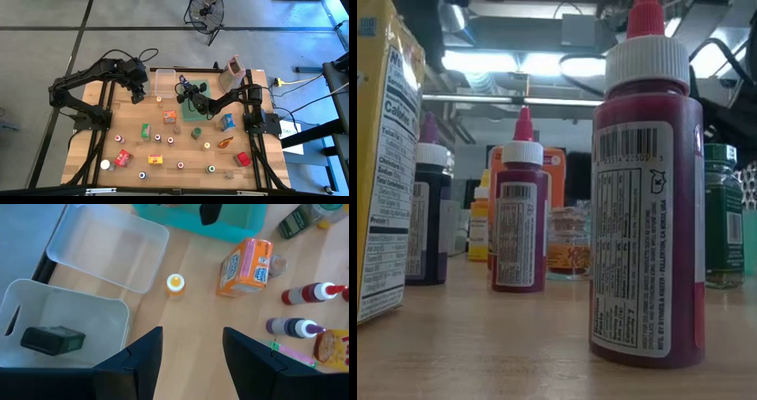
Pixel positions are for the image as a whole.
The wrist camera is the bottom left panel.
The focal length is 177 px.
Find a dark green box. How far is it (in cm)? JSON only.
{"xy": [52, 339], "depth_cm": 26.8}
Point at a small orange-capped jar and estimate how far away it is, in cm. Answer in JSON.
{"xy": [174, 283], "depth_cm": 26.7}
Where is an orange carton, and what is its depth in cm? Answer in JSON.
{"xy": [245, 268], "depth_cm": 24.8}
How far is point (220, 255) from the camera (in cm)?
37.7
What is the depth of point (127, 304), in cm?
36.0
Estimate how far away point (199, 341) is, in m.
0.359
